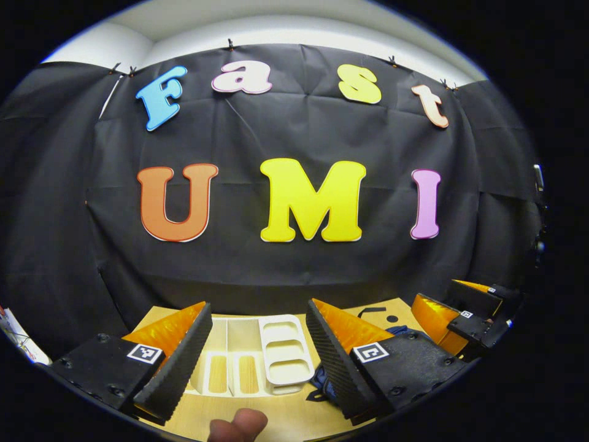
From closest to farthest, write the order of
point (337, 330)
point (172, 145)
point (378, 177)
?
point (337, 330), point (172, 145), point (378, 177)

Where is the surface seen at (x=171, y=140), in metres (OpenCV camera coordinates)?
(-0.379, -0.302, 0.480)

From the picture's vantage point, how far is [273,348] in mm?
328

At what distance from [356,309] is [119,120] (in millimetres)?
1275

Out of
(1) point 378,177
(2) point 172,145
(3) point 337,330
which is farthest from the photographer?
(1) point 378,177

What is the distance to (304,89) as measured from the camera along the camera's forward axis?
51.1 cm

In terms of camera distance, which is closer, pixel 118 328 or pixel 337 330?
pixel 337 330

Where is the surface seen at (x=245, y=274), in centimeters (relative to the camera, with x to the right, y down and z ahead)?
(-15.4, 19.9, 59.4)

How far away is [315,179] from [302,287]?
0.404 metres

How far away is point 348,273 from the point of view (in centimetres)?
65.2

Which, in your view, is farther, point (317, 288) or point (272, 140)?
point (317, 288)

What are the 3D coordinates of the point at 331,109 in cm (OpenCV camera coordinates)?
(13.9, -40.7, 53.1)

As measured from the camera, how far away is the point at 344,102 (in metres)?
0.529

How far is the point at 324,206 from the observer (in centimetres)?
58.9

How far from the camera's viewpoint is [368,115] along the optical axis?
54.8 cm

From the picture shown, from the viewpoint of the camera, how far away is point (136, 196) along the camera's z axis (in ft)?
1.543

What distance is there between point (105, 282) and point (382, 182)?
1.157 m

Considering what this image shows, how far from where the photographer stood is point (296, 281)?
24.62 inches

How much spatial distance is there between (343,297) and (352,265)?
15.9cm

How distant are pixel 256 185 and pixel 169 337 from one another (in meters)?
0.513

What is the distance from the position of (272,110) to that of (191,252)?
57.0 centimetres

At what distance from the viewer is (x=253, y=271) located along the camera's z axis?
1.956 feet
